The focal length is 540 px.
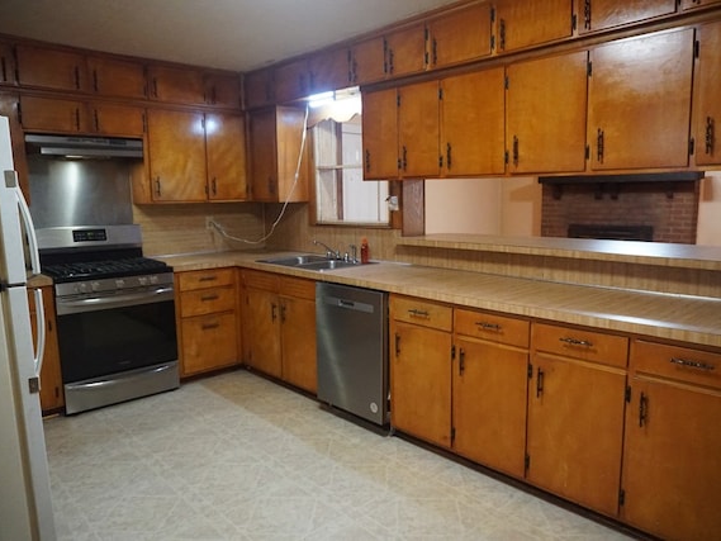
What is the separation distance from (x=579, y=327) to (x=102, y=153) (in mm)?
3499

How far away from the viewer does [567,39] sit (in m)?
2.57

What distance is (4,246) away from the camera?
77.5 inches

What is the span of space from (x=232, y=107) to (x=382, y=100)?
172cm

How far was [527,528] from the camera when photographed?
2.32 metres

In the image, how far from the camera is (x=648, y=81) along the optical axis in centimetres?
235

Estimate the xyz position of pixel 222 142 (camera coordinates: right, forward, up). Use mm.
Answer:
(-1193, 4682, 1107)

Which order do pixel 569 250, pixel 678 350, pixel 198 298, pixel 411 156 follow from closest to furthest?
pixel 678 350 < pixel 569 250 < pixel 411 156 < pixel 198 298

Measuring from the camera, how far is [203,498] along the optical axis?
2.66m

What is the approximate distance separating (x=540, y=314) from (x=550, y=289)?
480mm

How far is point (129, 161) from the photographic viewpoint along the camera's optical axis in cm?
441

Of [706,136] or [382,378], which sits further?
[382,378]

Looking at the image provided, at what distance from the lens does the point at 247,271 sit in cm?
435

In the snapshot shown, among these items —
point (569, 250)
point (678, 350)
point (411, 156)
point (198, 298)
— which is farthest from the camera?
point (198, 298)

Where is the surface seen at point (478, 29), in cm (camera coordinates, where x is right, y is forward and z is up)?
(65, 292, 132)

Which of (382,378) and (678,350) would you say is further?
(382,378)

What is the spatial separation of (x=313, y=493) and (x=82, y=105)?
3.18m

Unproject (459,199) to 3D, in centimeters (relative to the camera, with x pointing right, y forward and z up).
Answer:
(110, 595, 79)

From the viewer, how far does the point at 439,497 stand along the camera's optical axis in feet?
8.53

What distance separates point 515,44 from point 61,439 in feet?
11.5

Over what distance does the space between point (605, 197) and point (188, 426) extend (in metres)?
4.95

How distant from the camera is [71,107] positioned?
390 centimetres

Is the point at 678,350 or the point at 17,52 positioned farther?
the point at 17,52
